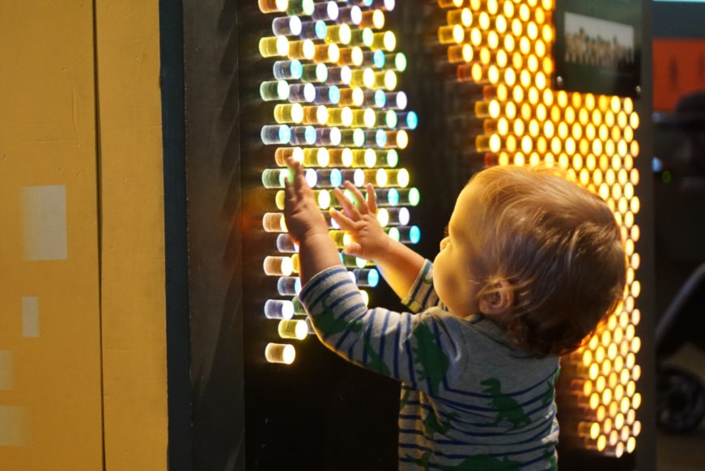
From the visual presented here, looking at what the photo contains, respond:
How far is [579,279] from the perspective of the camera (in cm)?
102

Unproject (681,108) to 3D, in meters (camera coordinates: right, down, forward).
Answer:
(1.06, -0.41, 3.16)

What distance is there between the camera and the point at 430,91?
4.27 feet

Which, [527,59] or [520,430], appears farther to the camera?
[527,59]

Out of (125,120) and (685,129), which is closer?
(125,120)

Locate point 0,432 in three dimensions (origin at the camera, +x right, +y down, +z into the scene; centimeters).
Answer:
(-40, 22, 111)

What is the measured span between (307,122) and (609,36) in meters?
0.87

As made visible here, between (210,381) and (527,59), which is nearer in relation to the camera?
(210,381)

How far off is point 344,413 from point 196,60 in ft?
1.54

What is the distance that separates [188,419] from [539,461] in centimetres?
41

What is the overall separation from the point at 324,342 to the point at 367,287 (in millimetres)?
194

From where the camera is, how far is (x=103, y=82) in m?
1.01

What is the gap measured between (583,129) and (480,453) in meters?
0.77

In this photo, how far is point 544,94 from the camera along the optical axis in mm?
1538

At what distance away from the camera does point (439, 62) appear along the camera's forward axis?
4.33ft

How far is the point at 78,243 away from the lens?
103 cm

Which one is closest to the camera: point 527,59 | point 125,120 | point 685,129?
point 125,120

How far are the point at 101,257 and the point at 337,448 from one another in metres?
0.37

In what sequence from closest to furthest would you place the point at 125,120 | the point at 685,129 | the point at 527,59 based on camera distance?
the point at 125,120, the point at 527,59, the point at 685,129

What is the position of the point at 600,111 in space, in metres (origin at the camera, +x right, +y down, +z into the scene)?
(0.43, -0.22, 1.71)

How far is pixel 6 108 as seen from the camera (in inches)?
42.6

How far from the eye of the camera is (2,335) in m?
1.09

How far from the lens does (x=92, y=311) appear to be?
103cm
